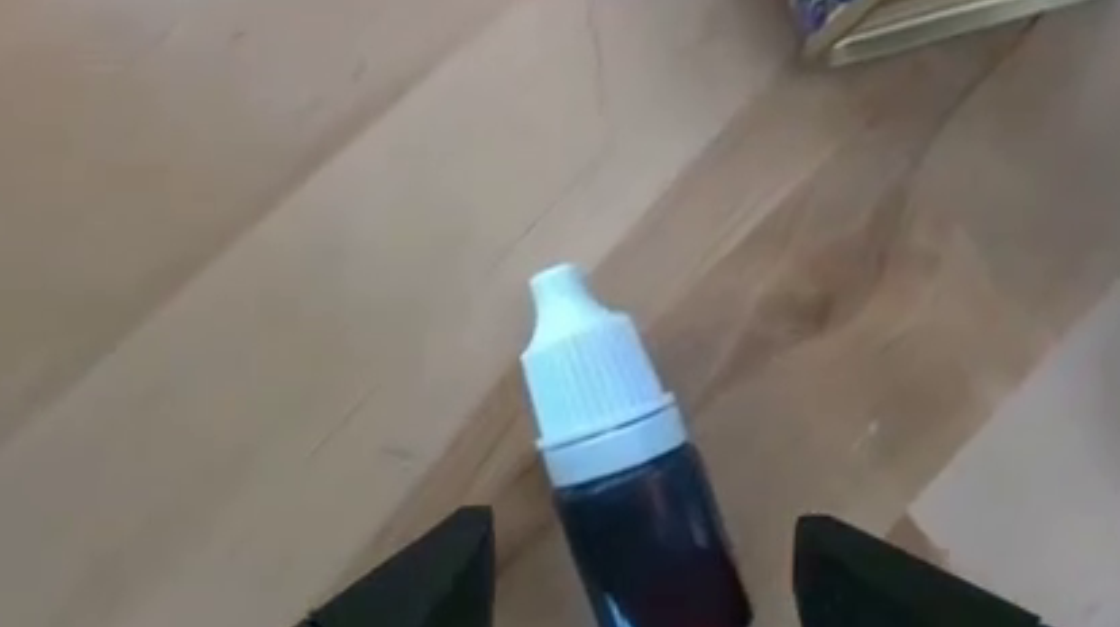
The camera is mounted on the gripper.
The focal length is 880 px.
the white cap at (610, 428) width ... 1.5 cm.
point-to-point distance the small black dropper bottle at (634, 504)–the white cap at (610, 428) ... 0.9 cm.
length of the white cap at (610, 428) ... 2.5 cm.
